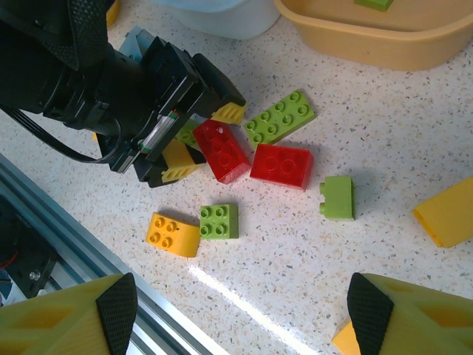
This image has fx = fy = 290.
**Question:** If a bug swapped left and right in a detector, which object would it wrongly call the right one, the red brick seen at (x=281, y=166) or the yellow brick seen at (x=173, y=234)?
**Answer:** The yellow brick

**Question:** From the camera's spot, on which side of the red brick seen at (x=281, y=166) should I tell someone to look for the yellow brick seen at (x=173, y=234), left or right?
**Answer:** Left

